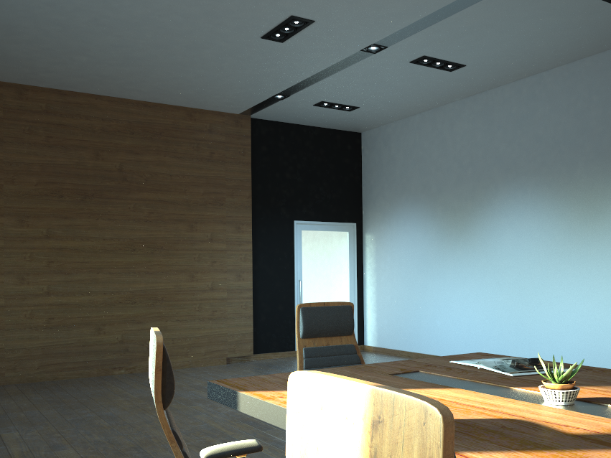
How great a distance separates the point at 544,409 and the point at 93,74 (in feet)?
22.9

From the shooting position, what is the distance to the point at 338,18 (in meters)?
6.14

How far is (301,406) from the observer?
3.47 feet

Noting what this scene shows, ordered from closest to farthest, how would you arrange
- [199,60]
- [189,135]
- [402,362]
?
[402,362]
[199,60]
[189,135]

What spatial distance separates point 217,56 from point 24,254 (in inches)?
136

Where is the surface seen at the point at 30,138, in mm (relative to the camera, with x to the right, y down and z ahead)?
(-3436, -1129, 8156)

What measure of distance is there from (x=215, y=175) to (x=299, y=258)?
6.20 feet

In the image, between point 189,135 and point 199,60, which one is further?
point 189,135

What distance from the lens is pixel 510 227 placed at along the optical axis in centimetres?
806

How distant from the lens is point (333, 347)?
3.77 m

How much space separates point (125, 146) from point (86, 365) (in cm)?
296

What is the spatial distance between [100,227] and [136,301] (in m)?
1.09

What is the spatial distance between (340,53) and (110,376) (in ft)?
16.4

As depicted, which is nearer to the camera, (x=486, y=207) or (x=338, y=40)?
(x=338, y=40)

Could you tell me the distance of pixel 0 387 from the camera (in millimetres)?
7607

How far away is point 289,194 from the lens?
1013 cm

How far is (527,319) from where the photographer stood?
7.76m

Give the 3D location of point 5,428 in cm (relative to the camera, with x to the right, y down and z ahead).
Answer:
(-259, 172, 548)

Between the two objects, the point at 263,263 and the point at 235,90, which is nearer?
the point at 235,90

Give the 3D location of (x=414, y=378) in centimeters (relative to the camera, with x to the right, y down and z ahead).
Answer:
(51, 70, 293)

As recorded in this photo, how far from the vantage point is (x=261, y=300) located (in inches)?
384

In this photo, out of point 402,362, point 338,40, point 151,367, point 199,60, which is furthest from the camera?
point 199,60

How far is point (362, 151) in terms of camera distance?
10885 mm
